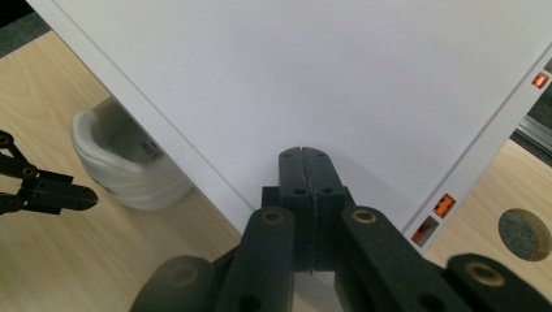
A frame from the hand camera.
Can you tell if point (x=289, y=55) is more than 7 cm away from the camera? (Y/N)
Y
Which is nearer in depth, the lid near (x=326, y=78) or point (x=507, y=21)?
The lid near (x=326, y=78)
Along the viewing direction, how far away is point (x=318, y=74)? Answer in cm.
11.9 cm
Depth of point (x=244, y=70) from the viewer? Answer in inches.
5.0 in
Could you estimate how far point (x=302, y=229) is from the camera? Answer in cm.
7.9 cm
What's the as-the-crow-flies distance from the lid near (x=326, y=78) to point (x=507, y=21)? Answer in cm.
10.8 cm
